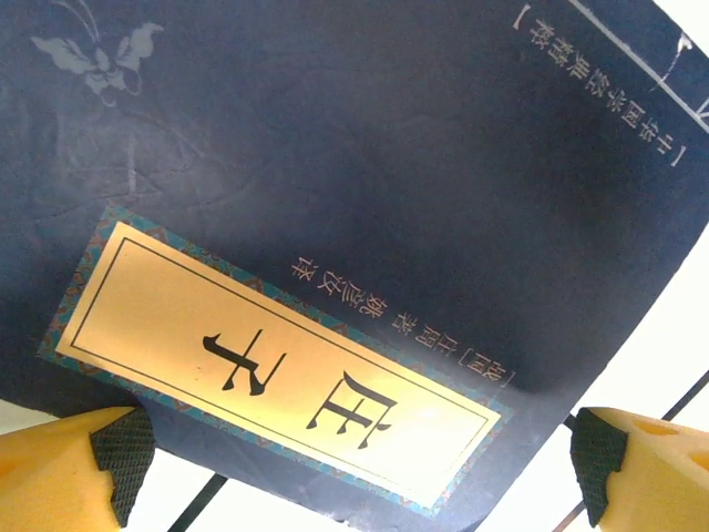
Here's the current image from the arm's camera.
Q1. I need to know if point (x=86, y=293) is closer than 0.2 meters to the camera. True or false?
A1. true

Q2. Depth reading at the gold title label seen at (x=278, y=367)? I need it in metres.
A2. 0.094 meters

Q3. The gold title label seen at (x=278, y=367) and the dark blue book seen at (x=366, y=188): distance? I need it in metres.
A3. 0.042 meters

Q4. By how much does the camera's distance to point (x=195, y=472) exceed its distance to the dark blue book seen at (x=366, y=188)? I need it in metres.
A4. 0.020 meters

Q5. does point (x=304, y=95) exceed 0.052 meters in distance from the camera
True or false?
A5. true

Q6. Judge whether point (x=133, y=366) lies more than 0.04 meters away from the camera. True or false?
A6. true

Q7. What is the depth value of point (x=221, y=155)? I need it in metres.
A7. 0.080 meters

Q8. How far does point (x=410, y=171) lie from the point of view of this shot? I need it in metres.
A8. 0.087 meters

